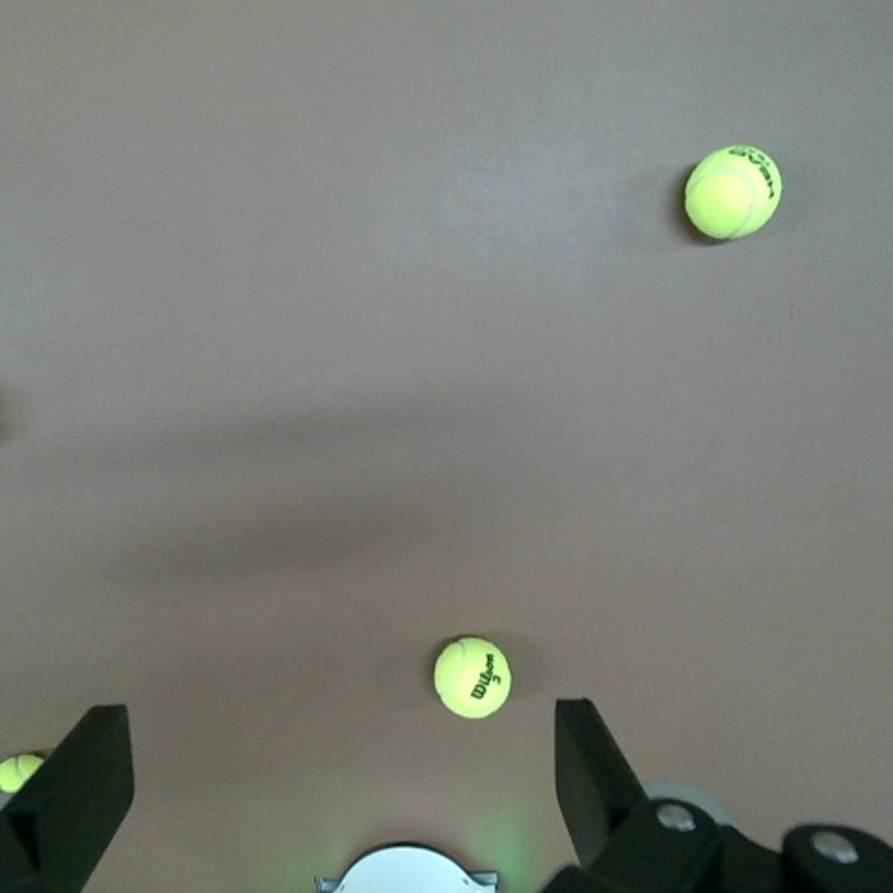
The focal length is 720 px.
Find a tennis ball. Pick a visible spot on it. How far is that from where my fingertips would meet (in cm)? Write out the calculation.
Where the fingertips would meet: pixel (343, 711), depth ≈ 16.4 cm
Tennis ball: pixel (735, 185), depth ≈ 52.4 cm
Ahead = object depth − fingertip depth = 52.4 − 16.4 = 36.0 cm
Right of the fingertips ≈ 26.3 cm
Down from the fingertips ≈ -25.4 cm
Straight-line distance = √(ahead² + right² + down²) = √(36.0² + 26.3² + (-25.4)²) = 51.3 cm
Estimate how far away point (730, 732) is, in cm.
67.7
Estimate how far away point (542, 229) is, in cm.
59.1
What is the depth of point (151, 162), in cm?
59.9
